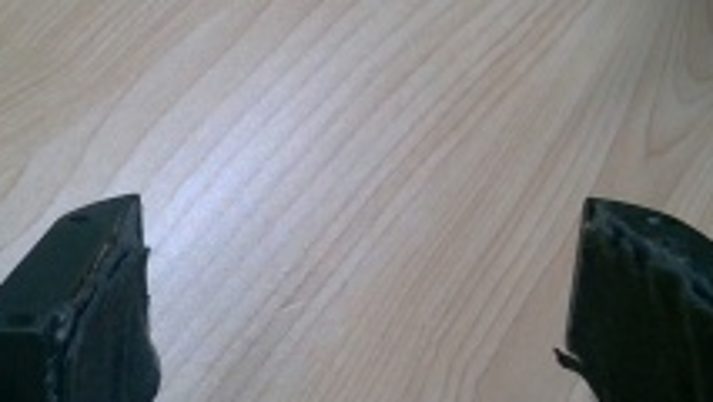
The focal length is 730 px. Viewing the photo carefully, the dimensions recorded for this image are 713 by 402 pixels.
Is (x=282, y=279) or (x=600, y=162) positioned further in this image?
(x=600, y=162)

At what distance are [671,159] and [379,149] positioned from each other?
10.1 cm

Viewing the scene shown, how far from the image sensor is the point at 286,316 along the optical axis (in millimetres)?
174

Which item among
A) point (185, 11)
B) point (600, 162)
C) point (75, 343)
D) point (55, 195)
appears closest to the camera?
point (75, 343)

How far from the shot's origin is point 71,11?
0.201 metres

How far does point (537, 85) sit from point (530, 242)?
60 mm

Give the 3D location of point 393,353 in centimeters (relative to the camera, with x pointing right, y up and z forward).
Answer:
(0.9, -3.7, 17.8)

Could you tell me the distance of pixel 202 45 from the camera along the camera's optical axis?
0.685 ft

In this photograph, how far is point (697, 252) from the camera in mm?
86

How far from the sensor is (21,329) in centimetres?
6.5

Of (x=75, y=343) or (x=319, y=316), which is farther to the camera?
(x=319, y=316)

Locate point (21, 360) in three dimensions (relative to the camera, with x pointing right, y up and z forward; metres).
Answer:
(-0.032, -0.015, 0.065)

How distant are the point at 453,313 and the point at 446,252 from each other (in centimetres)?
1.8

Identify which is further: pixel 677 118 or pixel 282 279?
pixel 677 118

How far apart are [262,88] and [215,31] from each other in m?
0.024

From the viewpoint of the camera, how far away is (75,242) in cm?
8.4

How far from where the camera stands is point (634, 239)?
0.300 ft

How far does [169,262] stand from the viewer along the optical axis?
17.2 centimetres

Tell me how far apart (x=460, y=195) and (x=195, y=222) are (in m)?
0.076

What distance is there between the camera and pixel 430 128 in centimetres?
21.9

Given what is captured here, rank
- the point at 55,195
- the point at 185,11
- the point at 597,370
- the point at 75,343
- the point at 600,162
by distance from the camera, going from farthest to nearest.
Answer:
1. the point at 600,162
2. the point at 185,11
3. the point at 55,195
4. the point at 597,370
5. the point at 75,343

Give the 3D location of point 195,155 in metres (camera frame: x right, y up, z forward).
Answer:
(-0.043, 0.012, 0.189)

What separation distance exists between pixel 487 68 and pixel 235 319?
0.121 m
